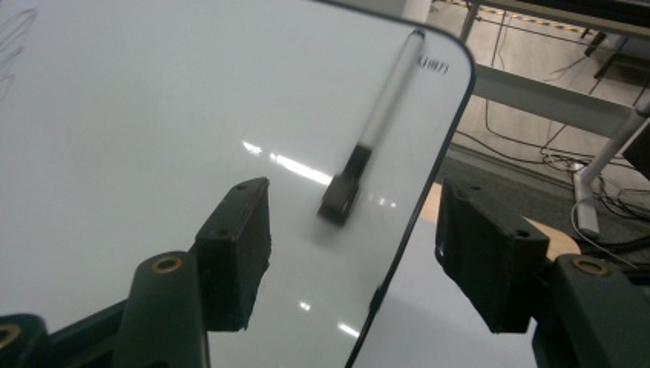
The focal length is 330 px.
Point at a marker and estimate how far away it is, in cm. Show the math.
Location: (339, 197)
Edge pixels: (330, 219), (412, 32)
Size in the image = √((412 − 330)² + (219 − 32)²) = 204 px
Real size ≈ 12.0 cm
Distance from the camera = focal length × real size ÷ size in the image = 330 × 12.0 ÷ 204 = 19.4 cm
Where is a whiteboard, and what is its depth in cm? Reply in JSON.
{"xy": [175, 98], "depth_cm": 22.9}
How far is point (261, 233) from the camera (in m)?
0.09
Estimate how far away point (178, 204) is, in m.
0.21
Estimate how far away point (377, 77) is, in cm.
19.8
